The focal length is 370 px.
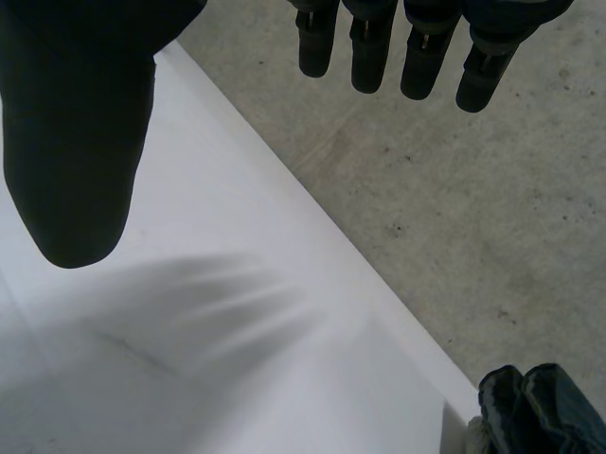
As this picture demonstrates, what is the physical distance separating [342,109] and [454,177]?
22.9 cm

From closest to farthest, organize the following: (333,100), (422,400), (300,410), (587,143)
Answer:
1. (300,410)
2. (422,400)
3. (587,143)
4. (333,100)

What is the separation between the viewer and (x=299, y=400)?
0.759 feet

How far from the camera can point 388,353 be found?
1.299 ft

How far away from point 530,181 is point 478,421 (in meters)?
0.360

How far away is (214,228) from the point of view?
1.015 ft

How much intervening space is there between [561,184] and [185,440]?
0.586 m

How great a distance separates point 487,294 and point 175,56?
68.1 cm

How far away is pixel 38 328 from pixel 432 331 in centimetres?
56.9

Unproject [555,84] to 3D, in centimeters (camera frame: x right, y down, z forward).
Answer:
(37.2, -20.3, 53.8)

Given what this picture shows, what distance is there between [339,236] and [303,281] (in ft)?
0.856

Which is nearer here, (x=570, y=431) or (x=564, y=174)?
(x=570, y=431)

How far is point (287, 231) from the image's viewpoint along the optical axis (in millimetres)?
437

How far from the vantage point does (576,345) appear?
1.711 feet

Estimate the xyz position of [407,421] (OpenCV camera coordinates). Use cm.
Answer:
(9.2, 16.8, 31.4)

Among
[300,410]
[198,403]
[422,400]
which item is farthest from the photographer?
[422,400]

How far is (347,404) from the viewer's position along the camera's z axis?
26.6cm

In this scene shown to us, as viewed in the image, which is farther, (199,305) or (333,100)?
(333,100)

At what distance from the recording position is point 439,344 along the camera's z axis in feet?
1.949

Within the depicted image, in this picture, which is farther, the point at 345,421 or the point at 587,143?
the point at 587,143

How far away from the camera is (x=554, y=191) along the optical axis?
1.759 ft

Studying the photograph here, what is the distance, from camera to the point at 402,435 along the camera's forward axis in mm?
291

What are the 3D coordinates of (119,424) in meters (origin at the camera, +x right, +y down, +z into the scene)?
(-0.069, 0.077, 0.142)
